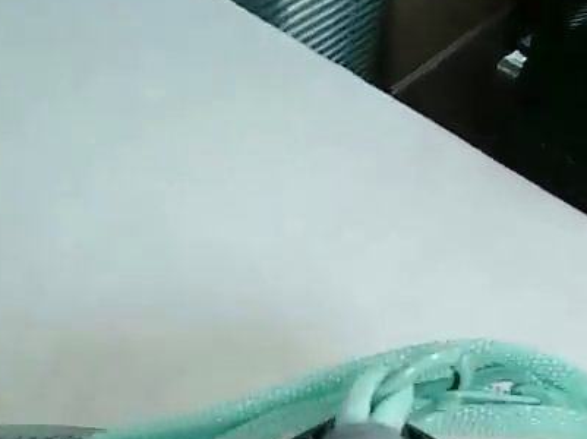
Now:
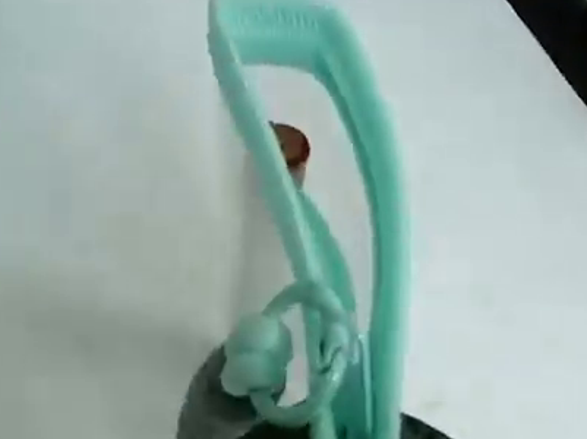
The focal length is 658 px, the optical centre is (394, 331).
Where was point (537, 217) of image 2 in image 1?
[489, 310]
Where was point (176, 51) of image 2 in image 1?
[128, 278]
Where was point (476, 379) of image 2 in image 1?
out of view
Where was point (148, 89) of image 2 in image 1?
[112, 319]
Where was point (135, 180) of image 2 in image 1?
[117, 401]
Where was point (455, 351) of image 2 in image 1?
out of view
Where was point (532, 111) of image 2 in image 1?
[456, 218]
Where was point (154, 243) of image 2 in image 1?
out of view
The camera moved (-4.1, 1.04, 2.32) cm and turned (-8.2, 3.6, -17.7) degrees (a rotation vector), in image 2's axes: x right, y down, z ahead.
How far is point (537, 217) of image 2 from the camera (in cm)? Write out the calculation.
In image 1: (489, 310)
Lens distortion: small
With the camera's turn undone = (489, 310) rotated by (8.2, -3.6, 17.7) degrees = (465, 241)
Disparity in x = 465 - 537 = -72 px
Pixels from centre = 465 - 394 = 71 px
Depth = (focal length · move right - pixels from centre · move ahead) / disparity = (658 · (-4.1) - 71 · 2.32) / (-72) = (-2697.8 - 164.72) / (-72) = -2862.52 / (-72) = 39.8 cm
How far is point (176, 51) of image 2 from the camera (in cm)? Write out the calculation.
In image 1: (128, 278)
Lens distortion: small
With the camera's turn undone = (128, 278) rotated by (8.2, -3.6, 17.7) degrees = (116, 89)
Disparity in x = 116 - 176 = -60 px
Pixels from centre = 116 - 394 = -278 px
Depth = (focal length · move right - pixels from centre · move ahead) / disparity = (658 · (-4.1) - (-278) · 2.32) / (-60) = (-2697.8 - (-644.96)) / (-60) = -2052.84 / (-60) = 34.2 cm
